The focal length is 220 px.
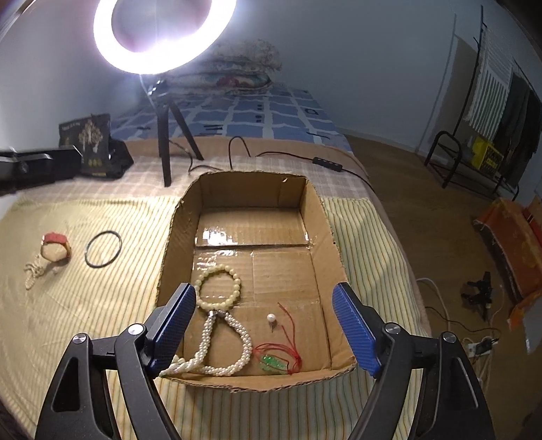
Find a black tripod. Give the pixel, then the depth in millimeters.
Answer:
[165,141], 351 millimeters

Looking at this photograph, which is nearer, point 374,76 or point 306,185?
point 306,185

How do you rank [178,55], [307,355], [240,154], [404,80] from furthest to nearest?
[404,80], [240,154], [178,55], [307,355]

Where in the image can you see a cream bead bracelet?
(220, 287)

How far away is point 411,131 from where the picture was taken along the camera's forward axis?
1.514m

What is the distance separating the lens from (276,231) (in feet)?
0.998

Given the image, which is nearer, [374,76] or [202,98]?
[202,98]

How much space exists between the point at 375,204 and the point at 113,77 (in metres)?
1.177

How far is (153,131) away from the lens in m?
0.578

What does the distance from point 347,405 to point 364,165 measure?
1326mm

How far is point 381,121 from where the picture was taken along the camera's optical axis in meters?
1.497

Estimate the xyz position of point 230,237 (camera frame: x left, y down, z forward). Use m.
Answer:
(0.054, 0.024, 0.289)

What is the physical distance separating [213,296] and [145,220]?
17.5cm

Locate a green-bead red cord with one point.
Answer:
(278, 360)

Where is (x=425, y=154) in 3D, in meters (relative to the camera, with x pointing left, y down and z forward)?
(-1.497, -0.647, 1.624)

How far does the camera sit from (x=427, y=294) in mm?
624

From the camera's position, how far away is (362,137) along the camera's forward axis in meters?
1.607

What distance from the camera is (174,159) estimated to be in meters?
0.446

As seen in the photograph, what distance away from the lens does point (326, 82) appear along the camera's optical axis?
1313 millimetres

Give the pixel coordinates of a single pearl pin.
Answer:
(271, 318)

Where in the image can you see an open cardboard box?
[324, 219]

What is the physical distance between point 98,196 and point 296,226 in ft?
1.276

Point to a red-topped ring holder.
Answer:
(55,247)
